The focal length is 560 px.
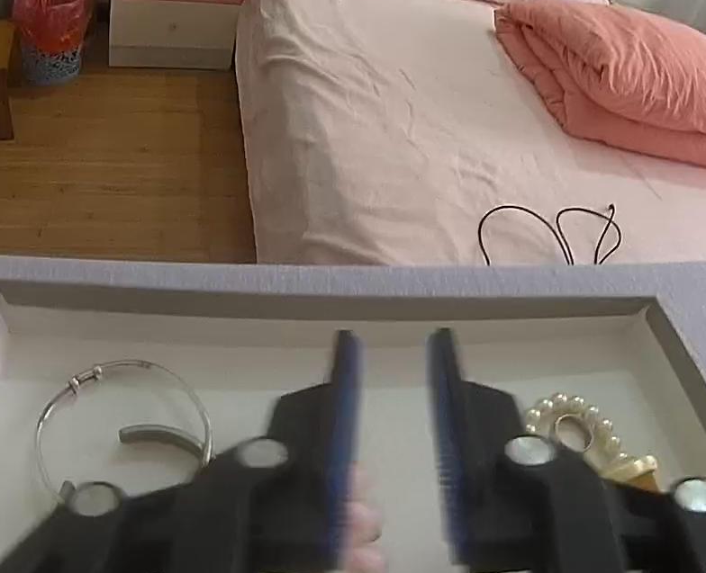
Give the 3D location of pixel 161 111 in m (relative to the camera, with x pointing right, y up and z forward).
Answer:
(-0.583, 0.510, 1.532)

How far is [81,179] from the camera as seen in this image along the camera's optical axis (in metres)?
1.285

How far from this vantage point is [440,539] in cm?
19.9

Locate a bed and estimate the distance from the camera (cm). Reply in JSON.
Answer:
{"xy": [441, 130], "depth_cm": 98.0}

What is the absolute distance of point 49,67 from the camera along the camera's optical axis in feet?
4.657

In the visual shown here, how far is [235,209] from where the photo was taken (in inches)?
53.25

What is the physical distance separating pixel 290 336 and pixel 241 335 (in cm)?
2.1

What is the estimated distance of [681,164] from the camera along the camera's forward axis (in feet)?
3.840

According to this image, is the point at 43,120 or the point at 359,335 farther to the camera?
the point at 43,120

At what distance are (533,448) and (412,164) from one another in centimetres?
84.6

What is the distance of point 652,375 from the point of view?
0.884 ft

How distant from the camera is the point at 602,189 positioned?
99.9 centimetres

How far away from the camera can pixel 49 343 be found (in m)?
0.203

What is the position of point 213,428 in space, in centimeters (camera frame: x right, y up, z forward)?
(-5.4, -5.6, 20.8)

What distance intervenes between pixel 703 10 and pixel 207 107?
2628 mm

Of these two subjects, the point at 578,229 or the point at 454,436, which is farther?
the point at 578,229

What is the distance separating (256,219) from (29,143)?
0.757m

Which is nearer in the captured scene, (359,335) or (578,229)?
(359,335)

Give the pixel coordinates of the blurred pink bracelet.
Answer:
[359, 562]
